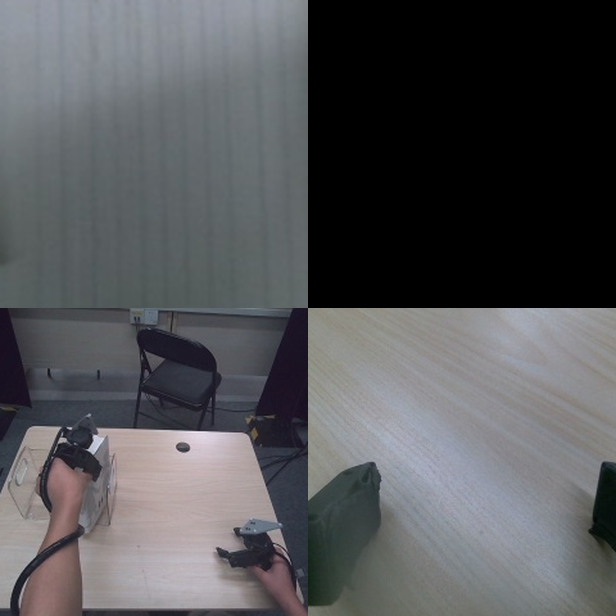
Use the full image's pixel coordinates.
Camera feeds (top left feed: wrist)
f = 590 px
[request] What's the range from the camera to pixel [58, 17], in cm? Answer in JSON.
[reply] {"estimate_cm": 6.8}
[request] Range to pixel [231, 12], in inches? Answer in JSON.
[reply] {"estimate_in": 2.8}
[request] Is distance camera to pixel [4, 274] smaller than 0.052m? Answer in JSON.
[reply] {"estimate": false}
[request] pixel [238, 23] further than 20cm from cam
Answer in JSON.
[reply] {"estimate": false}
